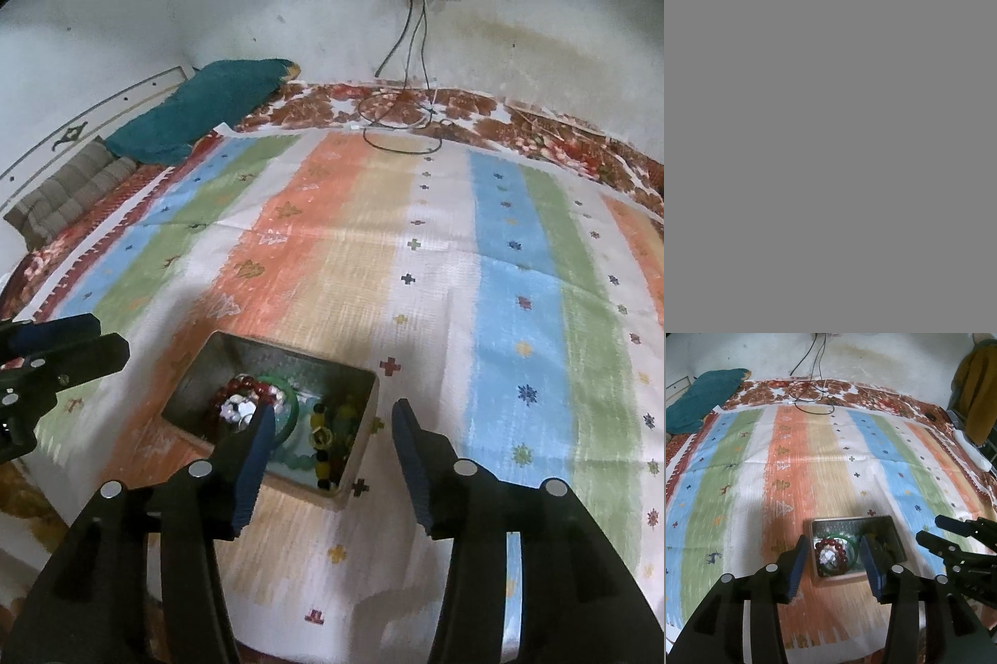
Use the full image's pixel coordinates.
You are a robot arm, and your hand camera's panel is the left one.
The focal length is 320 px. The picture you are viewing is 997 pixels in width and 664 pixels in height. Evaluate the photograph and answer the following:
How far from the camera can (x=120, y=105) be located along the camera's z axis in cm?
66.9

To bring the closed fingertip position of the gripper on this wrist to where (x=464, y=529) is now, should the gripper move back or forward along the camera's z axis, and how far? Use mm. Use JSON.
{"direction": "back", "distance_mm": 74}

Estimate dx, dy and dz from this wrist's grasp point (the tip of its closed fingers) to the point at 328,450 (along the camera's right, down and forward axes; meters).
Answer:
(-0.007, 0.054, 0.102)

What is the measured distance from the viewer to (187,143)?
650 millimetres

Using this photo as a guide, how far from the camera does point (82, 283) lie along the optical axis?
1.313 feet

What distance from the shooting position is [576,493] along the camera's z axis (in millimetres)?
186

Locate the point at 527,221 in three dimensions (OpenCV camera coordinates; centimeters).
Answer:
(30.6, -17.4, 40.3)

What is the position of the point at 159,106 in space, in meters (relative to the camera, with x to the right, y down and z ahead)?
(-0.527, -0.680, 0.659)

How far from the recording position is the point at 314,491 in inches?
6.46

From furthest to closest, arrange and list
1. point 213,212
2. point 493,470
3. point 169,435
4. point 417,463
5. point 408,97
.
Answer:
point 408,97
point 213,212
point 169,435
point 493,470
point 417,463

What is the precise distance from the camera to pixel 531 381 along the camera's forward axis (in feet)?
0.843

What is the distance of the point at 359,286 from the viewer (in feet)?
1.134

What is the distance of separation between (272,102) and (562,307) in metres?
0.969

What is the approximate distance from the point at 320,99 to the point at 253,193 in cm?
54.0

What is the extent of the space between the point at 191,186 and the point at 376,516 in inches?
25.17

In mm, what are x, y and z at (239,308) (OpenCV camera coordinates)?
(-102, -25, 333)

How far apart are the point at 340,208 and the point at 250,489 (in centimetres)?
42.3

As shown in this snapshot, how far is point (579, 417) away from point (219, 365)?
0.341 meters

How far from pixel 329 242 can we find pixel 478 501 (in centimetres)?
36.7

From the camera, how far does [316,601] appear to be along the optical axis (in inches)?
6.27

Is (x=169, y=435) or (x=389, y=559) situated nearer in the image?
(x=389, y=559)

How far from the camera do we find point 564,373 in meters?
0.258

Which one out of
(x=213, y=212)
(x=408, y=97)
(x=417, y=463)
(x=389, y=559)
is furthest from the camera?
(x=408, y=97)

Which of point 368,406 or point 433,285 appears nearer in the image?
point 368,406

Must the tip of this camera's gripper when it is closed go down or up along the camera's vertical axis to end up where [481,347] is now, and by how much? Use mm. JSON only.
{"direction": "up", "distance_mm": 23}

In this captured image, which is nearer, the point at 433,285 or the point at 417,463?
the point at 417,463

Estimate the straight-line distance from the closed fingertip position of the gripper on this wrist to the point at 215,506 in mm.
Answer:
70
